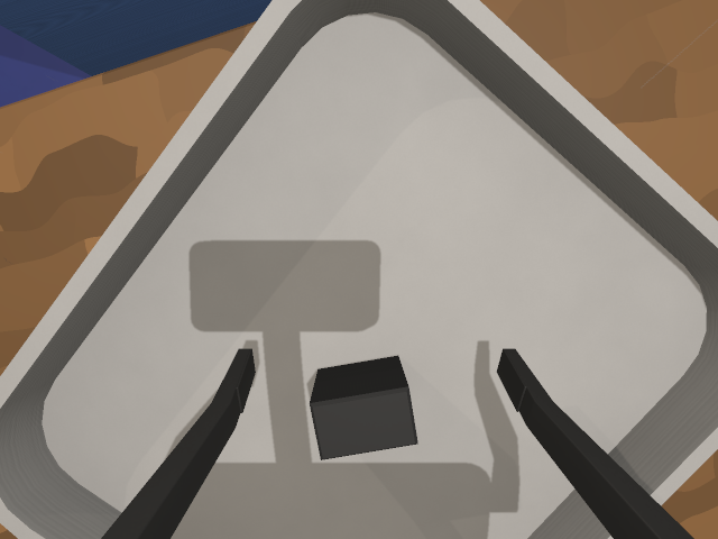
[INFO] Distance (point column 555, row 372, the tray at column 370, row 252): 11.3 cm
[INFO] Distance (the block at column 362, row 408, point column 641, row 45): 20.7 cm
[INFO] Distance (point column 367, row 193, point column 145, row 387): 14.8 cm
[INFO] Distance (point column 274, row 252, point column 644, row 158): 16.2 cm
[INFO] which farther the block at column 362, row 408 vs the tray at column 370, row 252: the tray
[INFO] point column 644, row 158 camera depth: 14.3 cm
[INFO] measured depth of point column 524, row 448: 18.9 cm
